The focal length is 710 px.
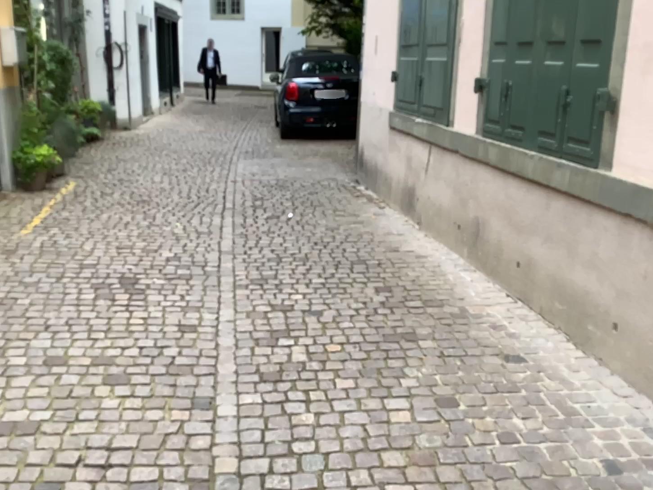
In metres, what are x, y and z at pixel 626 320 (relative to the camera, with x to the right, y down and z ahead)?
(1.31, 0.33, 3.18)

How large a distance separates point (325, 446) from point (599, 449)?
39.7 inches

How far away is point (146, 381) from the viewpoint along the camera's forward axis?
10.3ft

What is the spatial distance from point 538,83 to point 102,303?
2.74m

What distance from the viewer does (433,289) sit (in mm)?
4480

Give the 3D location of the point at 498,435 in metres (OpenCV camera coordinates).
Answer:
(0.66, 0.73, 2.76)

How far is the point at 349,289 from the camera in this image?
445 centimetres

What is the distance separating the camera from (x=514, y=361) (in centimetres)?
342

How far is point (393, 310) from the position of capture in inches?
161

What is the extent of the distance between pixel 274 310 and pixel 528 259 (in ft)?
4.83

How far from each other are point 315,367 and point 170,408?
736 millimetres

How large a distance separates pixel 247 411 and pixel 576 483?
4.19 ft

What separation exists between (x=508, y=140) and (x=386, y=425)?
2197mm

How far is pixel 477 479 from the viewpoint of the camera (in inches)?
97.3

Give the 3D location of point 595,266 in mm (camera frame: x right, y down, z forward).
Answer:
(1263, 102, 3415)

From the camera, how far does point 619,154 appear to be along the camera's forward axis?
10.6 feet

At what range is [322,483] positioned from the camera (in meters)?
2.44

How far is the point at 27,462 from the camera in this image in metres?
2.47
